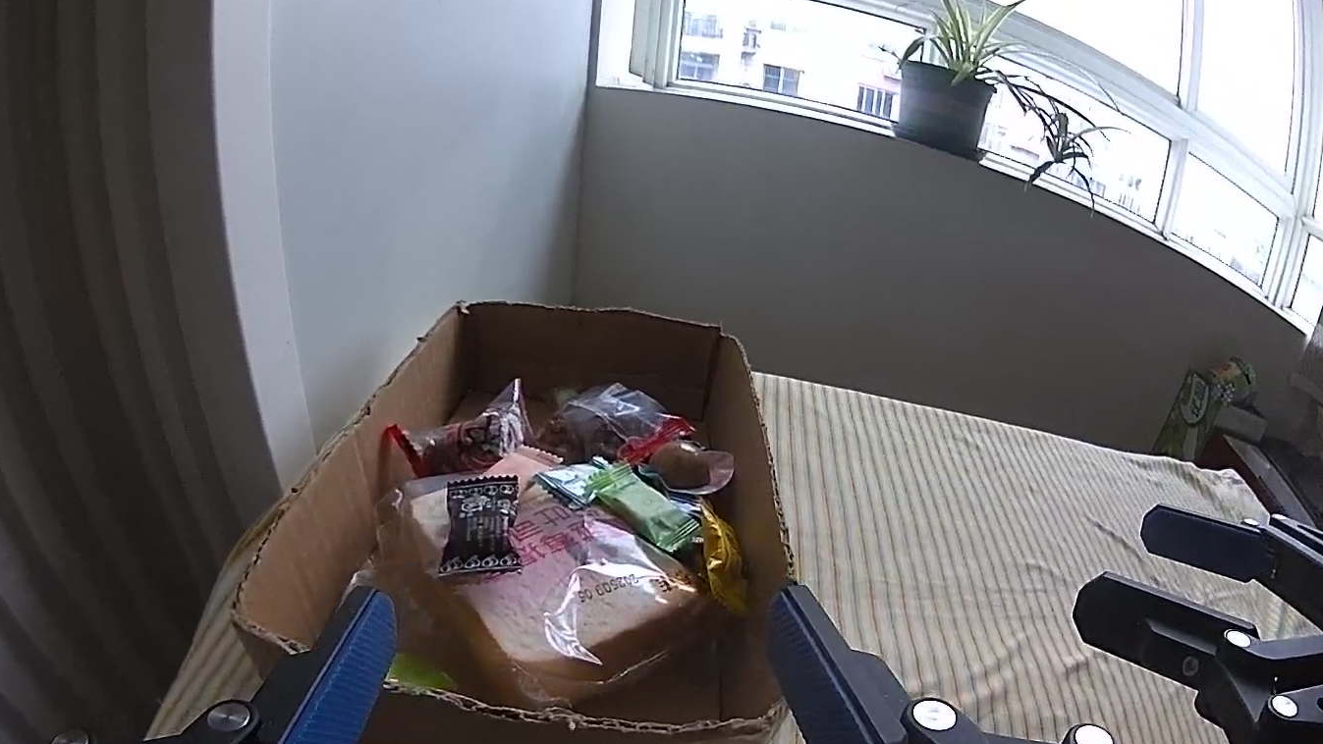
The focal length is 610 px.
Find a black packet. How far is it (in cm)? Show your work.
Location: (478, 522)
Endpoints: (449, 527), (513, 525)
Span in the image = √((513 - 449)² + (527 - 525)²) = 64 px
True span ≈ 2.3 cm
Distance = focal length · true span / span in the image = 610 · 2.3 / 64 = 21.9 cm
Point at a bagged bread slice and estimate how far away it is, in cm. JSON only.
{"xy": [581, 600], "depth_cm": 18.6}
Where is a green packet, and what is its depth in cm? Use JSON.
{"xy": [641, 502], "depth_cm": 23.5}
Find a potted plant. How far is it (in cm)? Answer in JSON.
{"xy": [945, 85], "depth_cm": 59.3}
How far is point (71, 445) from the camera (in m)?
0.243
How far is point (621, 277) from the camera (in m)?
0.837
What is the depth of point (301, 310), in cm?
26.1
